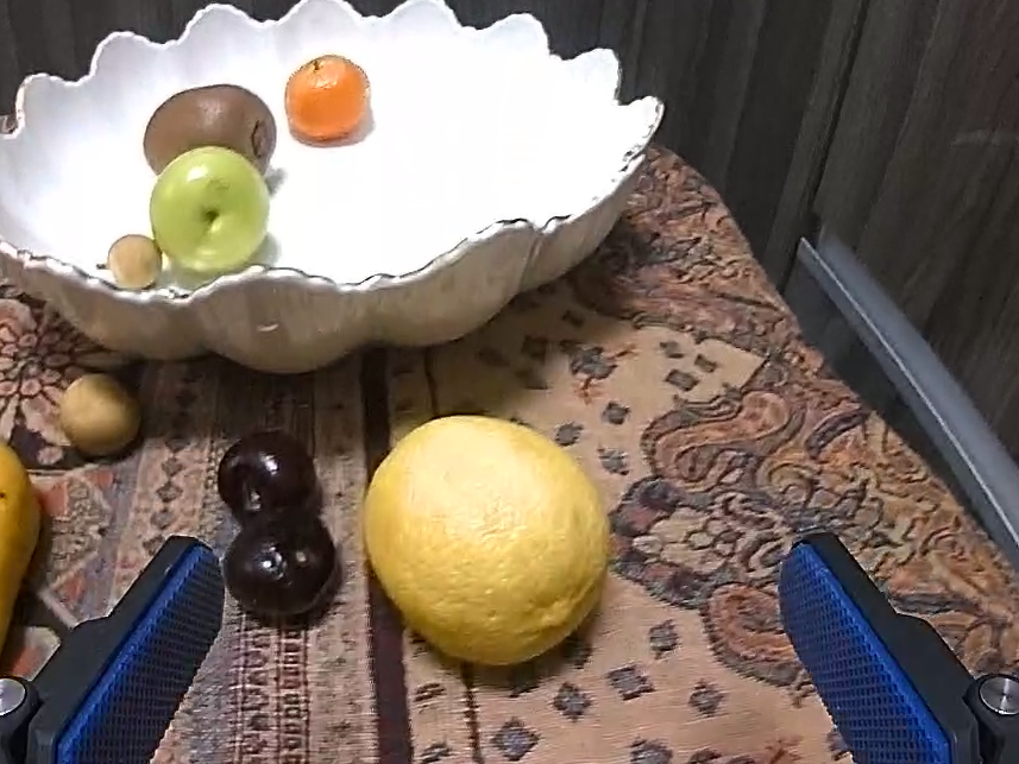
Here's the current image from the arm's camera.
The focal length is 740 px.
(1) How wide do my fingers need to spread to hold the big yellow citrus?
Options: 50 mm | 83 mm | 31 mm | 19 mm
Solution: 50 mm
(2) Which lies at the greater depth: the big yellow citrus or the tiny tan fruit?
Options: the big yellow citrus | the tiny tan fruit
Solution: the tiny tan fruit
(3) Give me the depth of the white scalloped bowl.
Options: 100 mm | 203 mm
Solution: 203 mm
